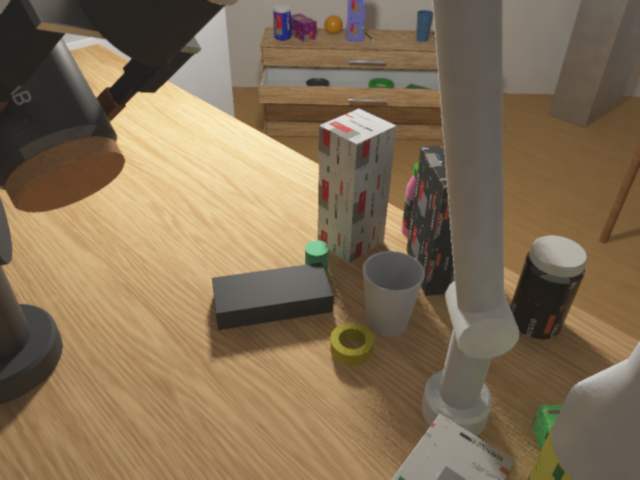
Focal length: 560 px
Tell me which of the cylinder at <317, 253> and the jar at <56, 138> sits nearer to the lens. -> the jar
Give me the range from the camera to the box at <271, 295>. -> 69.2 cm
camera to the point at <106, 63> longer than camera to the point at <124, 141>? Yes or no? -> yes
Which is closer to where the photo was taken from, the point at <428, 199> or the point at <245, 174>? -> the point at <428, 199>
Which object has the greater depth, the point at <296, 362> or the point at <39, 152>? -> the point at <296, 362>
